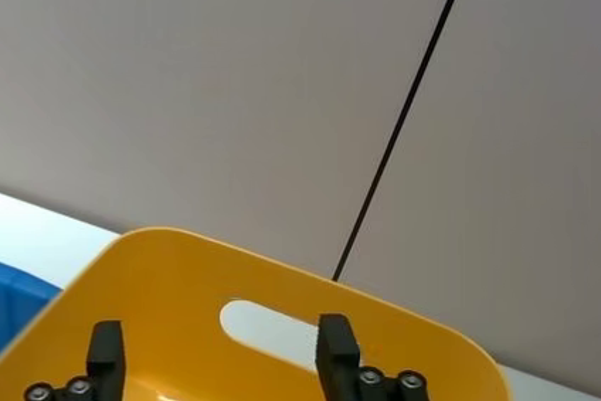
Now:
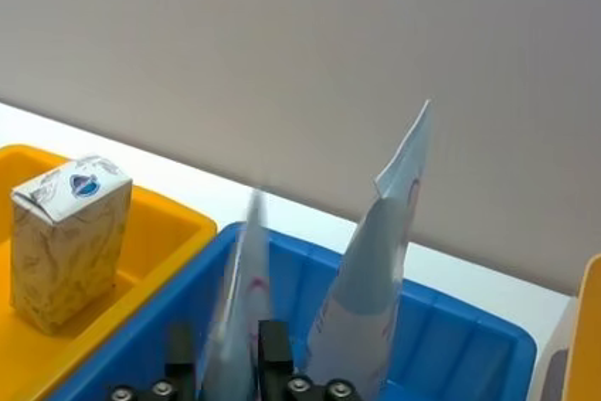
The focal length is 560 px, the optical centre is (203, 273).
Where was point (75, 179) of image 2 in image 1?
out of view
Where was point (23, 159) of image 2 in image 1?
out of view
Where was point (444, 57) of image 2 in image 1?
[61, 36]
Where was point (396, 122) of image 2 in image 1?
[39, 99]
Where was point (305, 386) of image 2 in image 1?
on the gripper
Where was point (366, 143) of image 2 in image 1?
[20, 120]
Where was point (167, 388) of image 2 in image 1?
on the gripper
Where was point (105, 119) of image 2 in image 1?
out of view
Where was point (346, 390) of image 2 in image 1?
on the gripper
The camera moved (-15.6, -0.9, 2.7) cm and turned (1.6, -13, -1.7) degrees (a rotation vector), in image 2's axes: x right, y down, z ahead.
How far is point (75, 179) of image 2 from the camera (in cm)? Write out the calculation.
In image 1: out of view, so can't triangulate
Depth ≈ 27.5 cm
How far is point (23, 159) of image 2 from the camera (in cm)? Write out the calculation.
In image 1: out of view, so can't triangulate
Depth ≈ 35.6 cm
